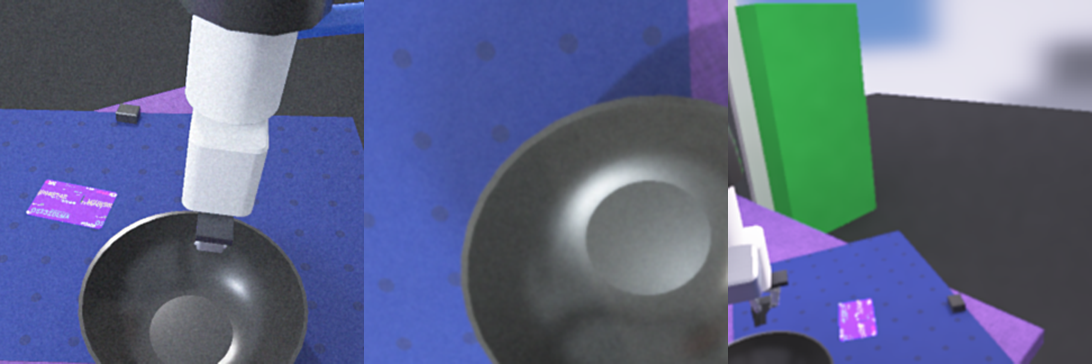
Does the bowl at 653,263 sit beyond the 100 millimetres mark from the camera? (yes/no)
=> Yes.
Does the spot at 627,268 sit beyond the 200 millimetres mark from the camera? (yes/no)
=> Yes.
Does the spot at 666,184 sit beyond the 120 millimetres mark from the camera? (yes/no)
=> Yes.
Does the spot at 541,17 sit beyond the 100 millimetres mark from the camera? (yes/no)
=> Yes.
